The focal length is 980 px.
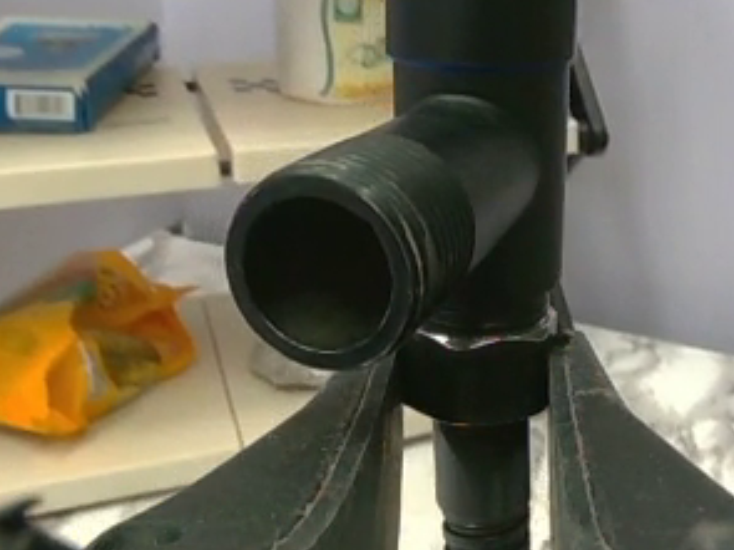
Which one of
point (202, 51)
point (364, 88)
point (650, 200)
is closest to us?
point (364, 88)

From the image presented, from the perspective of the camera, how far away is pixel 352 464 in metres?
0.098

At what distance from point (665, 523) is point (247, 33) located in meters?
0.951

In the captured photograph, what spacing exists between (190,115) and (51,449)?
23.8 centimetres

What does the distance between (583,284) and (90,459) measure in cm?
47.4

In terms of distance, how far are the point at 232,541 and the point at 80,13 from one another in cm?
95.4

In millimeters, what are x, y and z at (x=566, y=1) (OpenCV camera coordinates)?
(27, -37, 127)

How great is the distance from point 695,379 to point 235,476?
744 millimetres

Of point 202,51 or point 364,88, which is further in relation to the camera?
point 202,51

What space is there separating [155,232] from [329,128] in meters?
0.465

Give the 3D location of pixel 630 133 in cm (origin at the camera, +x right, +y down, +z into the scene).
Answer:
(23.5, -12.7, 84.4)

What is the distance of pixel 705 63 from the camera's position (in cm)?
78.6

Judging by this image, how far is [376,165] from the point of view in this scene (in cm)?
10.1

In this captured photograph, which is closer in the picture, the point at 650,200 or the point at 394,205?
the point at 394,205

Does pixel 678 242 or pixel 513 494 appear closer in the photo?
pixel 513 494

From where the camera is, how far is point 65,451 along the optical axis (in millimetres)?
681

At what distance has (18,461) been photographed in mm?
673

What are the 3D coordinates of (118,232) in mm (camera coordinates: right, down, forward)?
(-244, -43, 1022)

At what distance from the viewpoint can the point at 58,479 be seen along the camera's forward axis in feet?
2.148

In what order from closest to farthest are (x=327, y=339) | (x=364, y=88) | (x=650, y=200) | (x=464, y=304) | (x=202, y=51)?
(x=327, y=339) < (x=464, y=304) < (x=364, y=88) < (x=650, y=200) < (x=202, y=51)

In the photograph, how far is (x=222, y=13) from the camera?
991mm

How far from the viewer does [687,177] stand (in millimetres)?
832

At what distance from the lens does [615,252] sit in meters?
0.895
